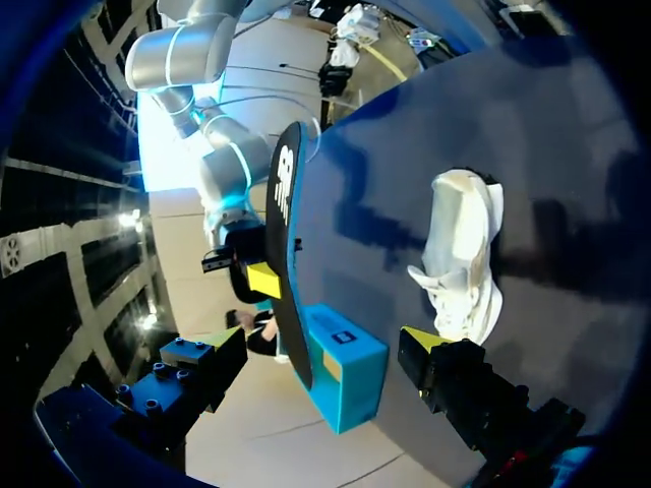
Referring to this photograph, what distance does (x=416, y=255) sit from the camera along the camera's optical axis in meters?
0.409

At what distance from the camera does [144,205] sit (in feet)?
13.229

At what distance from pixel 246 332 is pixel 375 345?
160.6cm

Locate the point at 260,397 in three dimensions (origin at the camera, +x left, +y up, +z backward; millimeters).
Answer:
(685, -1614, -1875)

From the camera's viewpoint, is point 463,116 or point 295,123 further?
point 463,116

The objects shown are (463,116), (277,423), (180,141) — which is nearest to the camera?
(463,116)

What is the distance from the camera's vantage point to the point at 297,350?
0.186 m

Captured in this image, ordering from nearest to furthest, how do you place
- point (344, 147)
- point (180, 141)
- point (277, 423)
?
point (344, 147)
point (180, 141)
point (277, 423)

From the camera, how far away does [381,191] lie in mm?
487

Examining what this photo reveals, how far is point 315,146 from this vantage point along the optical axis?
0.777m

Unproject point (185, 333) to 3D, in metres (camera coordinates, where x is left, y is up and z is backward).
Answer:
(1.791, -1.100, -2.219)

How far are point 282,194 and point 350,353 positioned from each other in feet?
1.433

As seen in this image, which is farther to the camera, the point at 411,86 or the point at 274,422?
the point at 274,422

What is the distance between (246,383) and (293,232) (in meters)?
2.570

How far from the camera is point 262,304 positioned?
1.852 meters

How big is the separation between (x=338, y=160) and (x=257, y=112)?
1.739m

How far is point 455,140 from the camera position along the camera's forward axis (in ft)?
0.962

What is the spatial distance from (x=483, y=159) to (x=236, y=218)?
16.43 inches

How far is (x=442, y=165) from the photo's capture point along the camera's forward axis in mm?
329

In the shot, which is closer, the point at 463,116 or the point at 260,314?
the point at 463,116

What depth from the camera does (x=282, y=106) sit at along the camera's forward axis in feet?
6.137

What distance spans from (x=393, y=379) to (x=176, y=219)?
2.199 m

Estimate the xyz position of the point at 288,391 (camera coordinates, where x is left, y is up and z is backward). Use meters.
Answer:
(0.395, -1.599, -2.007)
